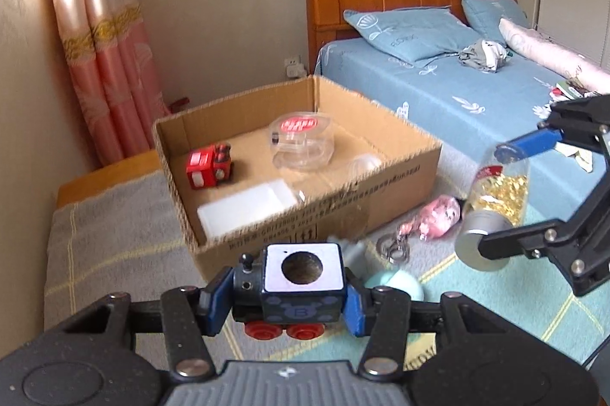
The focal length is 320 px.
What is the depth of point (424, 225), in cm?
29.2
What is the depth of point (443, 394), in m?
0.047
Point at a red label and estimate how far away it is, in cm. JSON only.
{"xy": [294, 123], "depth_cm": 37.5}
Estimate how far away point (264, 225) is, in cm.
22.7
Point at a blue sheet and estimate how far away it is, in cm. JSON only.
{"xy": [470, 108], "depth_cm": 75.6}
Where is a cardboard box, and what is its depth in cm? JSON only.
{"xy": [344, 207], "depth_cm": 26.1}
